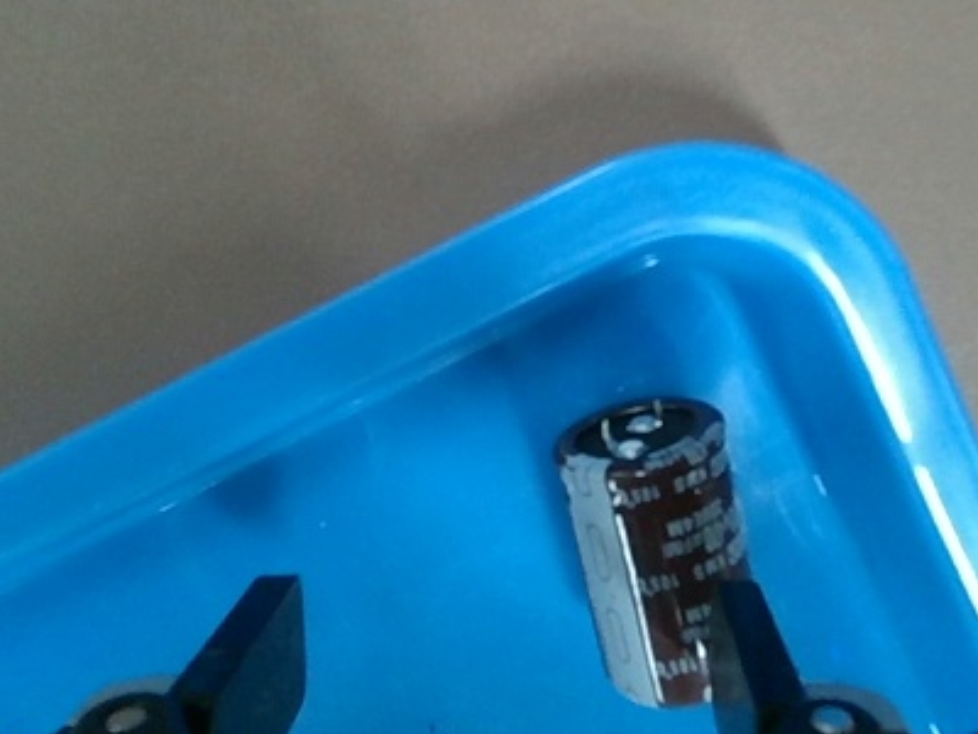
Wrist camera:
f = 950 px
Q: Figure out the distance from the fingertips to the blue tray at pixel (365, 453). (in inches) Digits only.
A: 1.7
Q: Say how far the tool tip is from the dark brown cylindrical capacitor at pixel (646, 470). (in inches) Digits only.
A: 1.7
